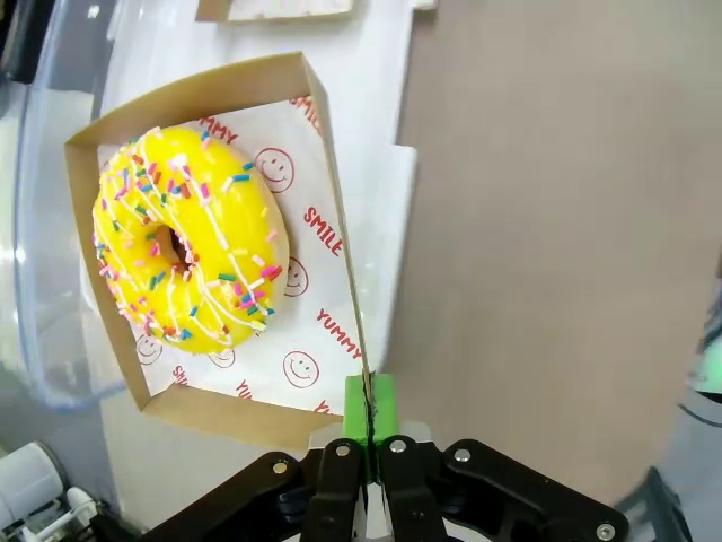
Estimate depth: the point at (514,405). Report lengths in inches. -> 11.3 inches
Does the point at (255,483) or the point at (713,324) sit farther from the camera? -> the point at (713,324)
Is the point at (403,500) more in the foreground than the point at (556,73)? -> yes
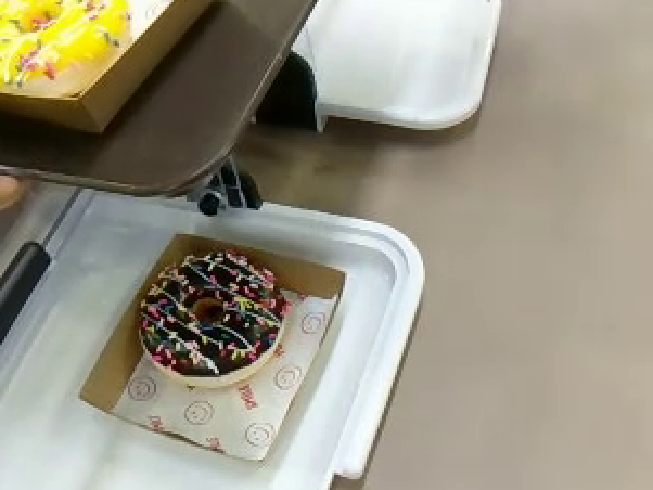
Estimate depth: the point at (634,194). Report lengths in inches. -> 22.8 inches
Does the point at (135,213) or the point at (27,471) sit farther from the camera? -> the point at (135,213)
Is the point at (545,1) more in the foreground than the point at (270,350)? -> no
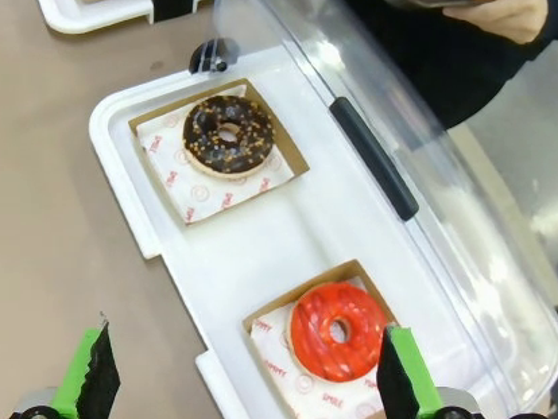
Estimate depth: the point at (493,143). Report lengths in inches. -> 73.0 inches
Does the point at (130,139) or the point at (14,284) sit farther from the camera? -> the point at (130,139)
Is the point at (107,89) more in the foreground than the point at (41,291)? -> no
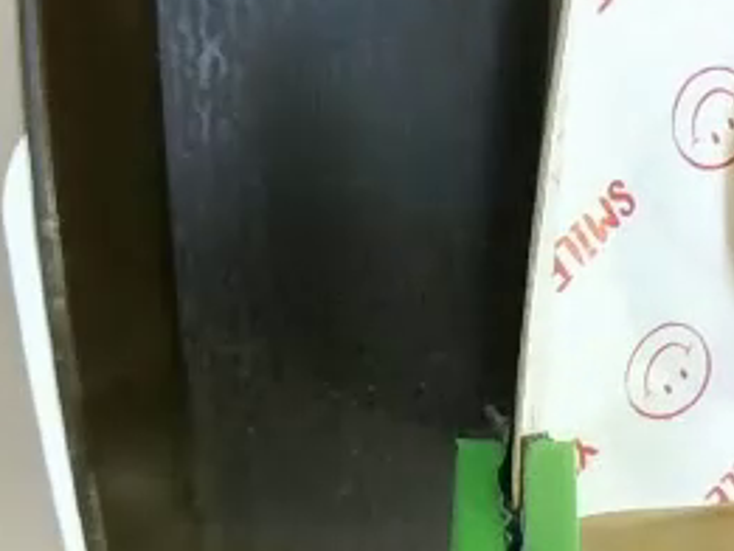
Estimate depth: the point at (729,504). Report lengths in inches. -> 7.1 inches
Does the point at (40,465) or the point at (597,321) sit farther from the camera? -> the point at (40,465)
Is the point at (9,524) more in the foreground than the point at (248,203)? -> no
